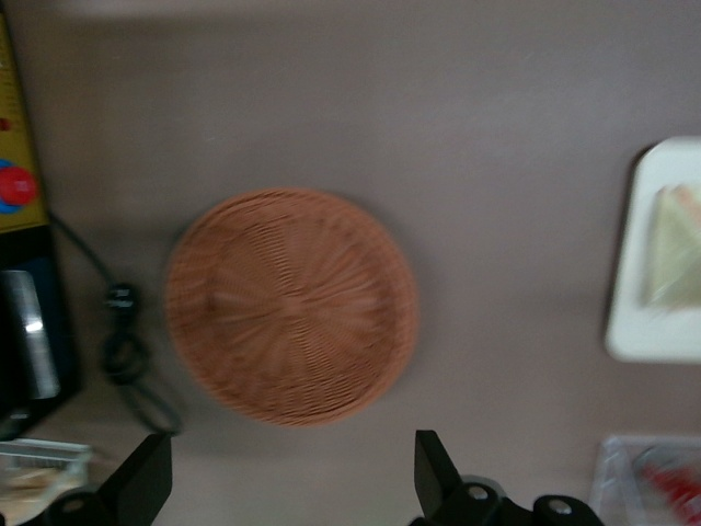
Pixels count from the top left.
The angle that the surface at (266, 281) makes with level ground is 1°.
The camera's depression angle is 76°.
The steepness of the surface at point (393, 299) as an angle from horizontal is 50°.
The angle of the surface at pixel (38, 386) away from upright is 57°.
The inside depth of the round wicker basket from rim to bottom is 4.0cm.
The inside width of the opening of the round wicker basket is 27.8cm.
